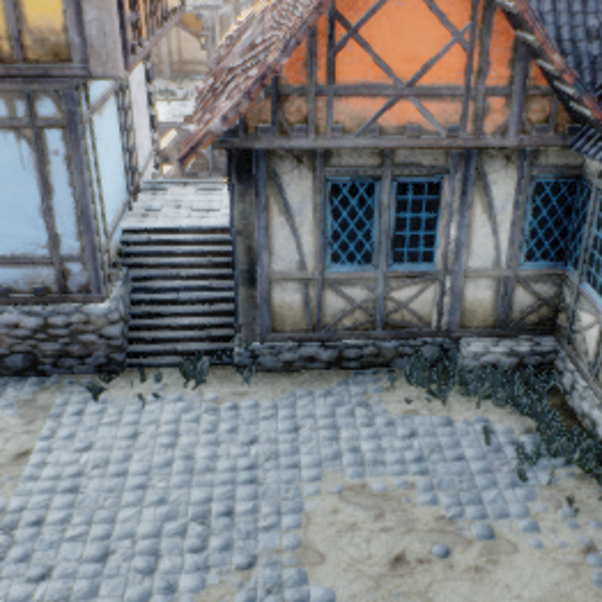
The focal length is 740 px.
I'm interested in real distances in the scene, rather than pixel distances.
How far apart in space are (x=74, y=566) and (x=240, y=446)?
239cm

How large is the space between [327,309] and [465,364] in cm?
209

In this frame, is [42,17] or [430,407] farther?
[430,407]

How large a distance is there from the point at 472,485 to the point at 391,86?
4703 mm

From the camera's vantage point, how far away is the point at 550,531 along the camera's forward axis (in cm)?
764

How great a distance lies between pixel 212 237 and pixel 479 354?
449cm

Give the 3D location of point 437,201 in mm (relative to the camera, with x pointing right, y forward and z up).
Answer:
(1840, 9706, 1321)

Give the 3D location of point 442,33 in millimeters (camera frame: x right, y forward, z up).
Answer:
(1614, 8272, 3012)

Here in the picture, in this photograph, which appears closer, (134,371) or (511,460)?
(511,460)

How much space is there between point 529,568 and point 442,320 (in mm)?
4097

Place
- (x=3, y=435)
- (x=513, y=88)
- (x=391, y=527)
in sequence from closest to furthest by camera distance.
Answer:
(x=391, y=527)
(x=513, y=88)
(x=3, y=435)

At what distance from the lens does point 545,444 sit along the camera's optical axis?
8897 mm

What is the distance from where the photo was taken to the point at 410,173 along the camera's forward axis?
9492 mm

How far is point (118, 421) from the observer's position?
9.53m

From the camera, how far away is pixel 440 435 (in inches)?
361

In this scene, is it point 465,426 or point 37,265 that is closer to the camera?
point 465,426

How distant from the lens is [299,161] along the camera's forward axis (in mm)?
9401

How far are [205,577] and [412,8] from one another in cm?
640

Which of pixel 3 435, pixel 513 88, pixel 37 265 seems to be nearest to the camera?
pixel 513 88

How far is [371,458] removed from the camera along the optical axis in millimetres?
8782

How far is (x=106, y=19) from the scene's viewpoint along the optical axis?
8.84 m

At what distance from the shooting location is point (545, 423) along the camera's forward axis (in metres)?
9.14

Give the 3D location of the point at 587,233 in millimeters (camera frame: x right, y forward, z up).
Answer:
(3744, 9395, 877)
